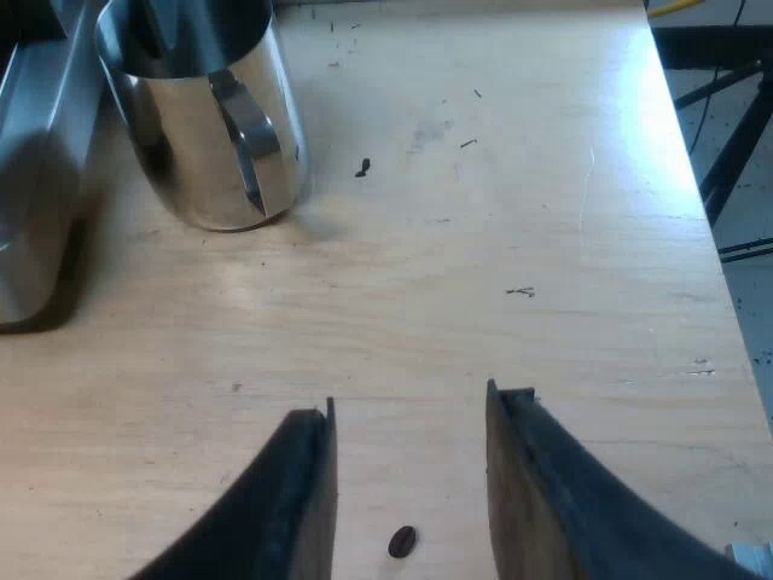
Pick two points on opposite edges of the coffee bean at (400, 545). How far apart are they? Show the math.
Real size: about 1.2 cm
Endpoints: (394, 557), (412, 527)
Size in pixels = sqrt((412 - 394)^2 + (557 - 527)^2) = 35 px
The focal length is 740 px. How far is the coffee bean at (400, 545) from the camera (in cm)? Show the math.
Distance from the camera = focal length * real size / size in pixels = 740 * 1.2 / 35 = 25.4 cm
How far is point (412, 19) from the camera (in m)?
0.432
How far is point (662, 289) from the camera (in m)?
0.326
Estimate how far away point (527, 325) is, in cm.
31.9
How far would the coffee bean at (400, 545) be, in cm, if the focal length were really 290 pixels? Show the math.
Distance from the camera = focal length * real size / size in pixels = 290 * 1.2 / 35 = 9.9 cm
